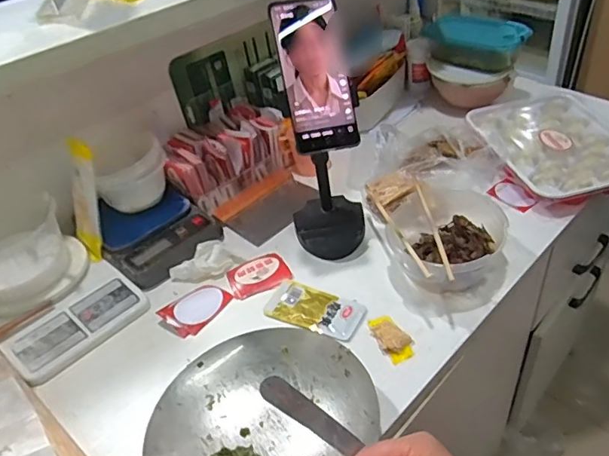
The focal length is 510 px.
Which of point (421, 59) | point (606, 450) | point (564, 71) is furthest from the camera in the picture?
point (564, 71)

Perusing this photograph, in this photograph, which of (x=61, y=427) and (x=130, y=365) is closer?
(x=61, y=427)

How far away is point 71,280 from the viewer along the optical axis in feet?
2.34

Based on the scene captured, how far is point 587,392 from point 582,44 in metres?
1.18

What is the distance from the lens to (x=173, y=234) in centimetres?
76.8

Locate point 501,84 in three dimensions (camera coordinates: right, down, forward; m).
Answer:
(0.362, -0.261, 0.912)

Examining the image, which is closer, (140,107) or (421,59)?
(140,107)

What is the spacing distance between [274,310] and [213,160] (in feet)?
0.97

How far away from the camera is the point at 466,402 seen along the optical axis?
131.8 centimetres

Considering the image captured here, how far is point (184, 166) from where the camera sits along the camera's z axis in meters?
0.80

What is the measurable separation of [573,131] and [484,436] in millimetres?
877

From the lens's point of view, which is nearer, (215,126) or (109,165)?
(109,165)

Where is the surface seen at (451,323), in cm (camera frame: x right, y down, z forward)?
(18.2, 11.9, 60.5)

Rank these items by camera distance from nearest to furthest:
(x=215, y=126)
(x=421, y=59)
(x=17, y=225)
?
1. (x=17, y=225)
2. (x=215, y=126)
3. (x=421, y=59)

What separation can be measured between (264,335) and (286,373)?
0.05 metres

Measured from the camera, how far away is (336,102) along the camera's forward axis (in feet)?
1.94

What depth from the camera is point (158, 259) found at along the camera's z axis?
0.74 m

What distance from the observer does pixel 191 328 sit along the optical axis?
2.164 ft

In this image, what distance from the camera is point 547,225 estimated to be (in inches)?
27.73

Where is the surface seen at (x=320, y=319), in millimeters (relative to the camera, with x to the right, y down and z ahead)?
(23, 116, 636)

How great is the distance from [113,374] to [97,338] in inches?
2.18

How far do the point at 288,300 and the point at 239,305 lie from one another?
0.211 ft

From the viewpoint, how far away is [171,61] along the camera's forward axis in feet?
2.75
